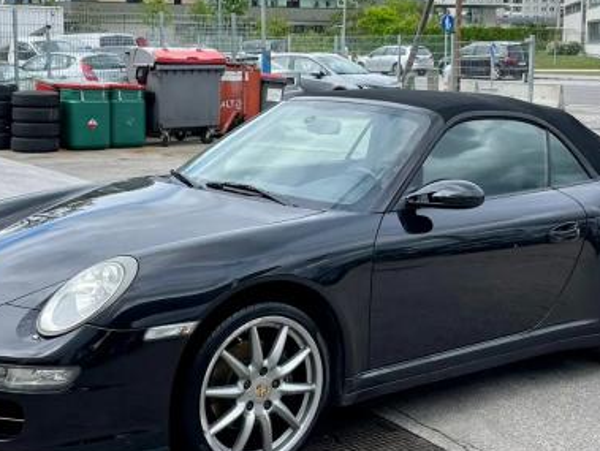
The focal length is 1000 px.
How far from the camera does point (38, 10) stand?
26463 mm

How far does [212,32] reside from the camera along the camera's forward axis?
80.9 ft

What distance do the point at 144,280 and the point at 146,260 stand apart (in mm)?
112

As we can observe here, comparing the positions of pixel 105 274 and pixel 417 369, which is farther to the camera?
pixel 417 369

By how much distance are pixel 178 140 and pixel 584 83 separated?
2736 cm

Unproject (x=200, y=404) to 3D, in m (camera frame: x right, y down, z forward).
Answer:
(-0.34, 0.62, 3.47)

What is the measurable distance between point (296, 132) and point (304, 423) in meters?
1.56

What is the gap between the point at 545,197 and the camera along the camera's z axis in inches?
183

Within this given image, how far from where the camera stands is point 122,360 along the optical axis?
10.8 ft

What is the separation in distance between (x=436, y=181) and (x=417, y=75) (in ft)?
84.8

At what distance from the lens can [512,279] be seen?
174 inches

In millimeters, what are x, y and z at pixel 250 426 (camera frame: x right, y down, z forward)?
(-176, 722, 3610)

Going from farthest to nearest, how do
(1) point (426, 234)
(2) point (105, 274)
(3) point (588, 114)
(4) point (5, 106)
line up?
(3) point (588, 114) → (4) point (5, 106) → (1) point (426, 234) → (2) point (105, 274)

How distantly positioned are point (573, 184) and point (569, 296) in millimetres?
570

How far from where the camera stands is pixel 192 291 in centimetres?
343

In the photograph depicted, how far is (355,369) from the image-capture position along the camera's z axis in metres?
3.92

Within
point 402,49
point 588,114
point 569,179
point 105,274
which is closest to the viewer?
point 105,274

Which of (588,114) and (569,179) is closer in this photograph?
(569,179)

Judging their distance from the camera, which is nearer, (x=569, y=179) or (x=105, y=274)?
(x=105, y=274)

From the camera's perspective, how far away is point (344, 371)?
12.8 feet

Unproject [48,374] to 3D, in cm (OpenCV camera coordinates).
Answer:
(-81, 48, 322)

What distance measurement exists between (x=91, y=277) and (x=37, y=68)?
15902mm

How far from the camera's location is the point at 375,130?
14.8ft
